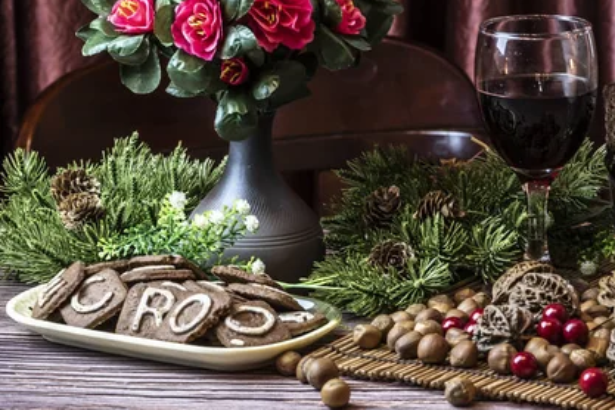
[INFO] the wine glass grasp width: 0.07 m
[INFO] depth reading for the wine glass: 1.41 m
[INFO] 3D dist the bouquet of pink roses at <242, 6> to the wine glass at <537, 103>: 0.20 m
[INFO] the wine glass length estimate: 0.16 m
[INFO] sensor-to-bouquet of pink roses distance: 1.38 m
